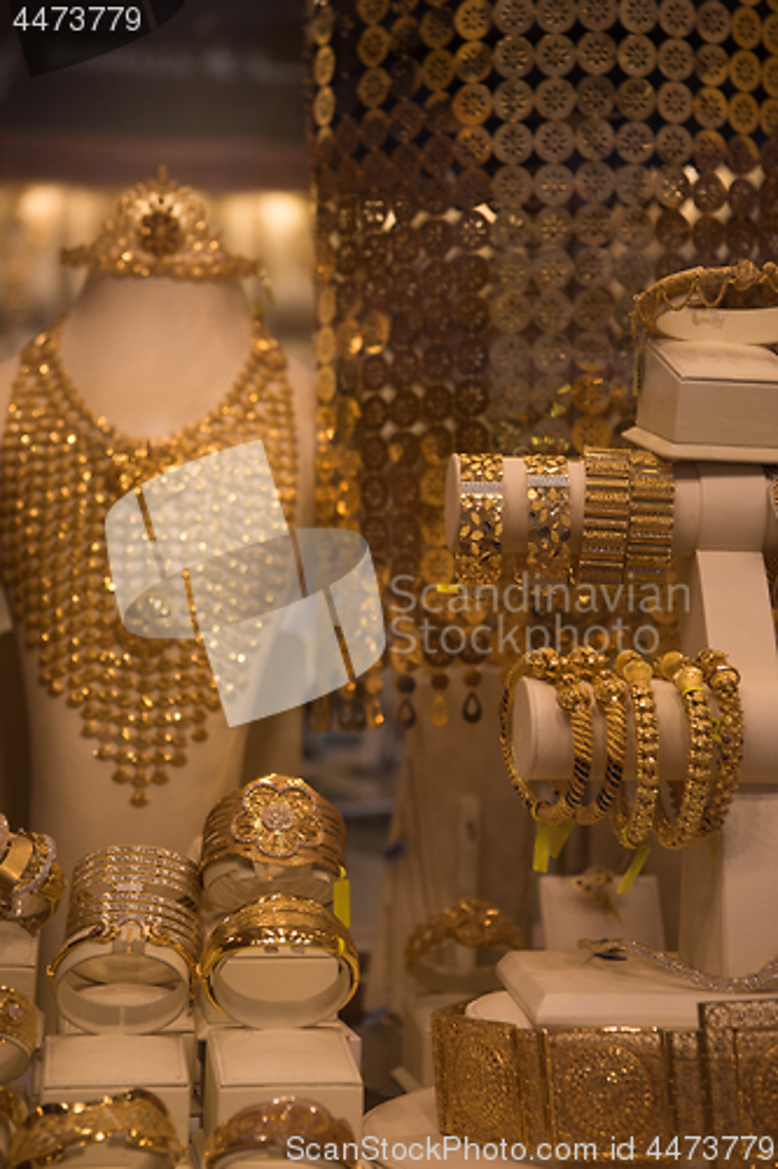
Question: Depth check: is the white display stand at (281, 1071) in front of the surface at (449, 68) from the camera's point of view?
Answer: Yes

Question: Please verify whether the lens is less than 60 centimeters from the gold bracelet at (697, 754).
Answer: No

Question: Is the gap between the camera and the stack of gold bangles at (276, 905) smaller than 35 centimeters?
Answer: No

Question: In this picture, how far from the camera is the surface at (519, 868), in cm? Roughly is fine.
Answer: ~104 centimeters

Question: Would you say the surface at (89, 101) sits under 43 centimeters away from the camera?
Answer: No

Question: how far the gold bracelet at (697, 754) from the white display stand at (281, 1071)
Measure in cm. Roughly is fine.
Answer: ~21 centimeters

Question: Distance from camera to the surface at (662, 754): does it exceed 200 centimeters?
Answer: No

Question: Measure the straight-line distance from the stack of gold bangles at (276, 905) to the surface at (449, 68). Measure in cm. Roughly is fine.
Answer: ~47 centimeters

